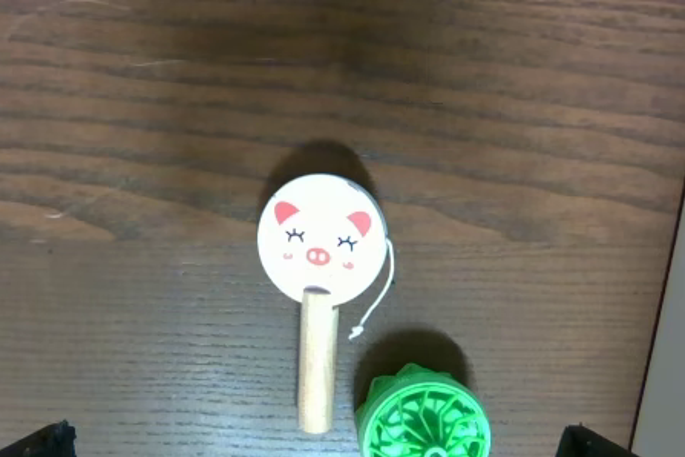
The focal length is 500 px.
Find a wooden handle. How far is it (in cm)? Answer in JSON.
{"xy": [321, 313], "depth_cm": 19.1}
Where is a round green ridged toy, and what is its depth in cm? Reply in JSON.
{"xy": [422, 422], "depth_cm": 19.0}
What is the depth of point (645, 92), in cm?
20.1
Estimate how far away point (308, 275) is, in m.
0.191
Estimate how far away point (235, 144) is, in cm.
20.0
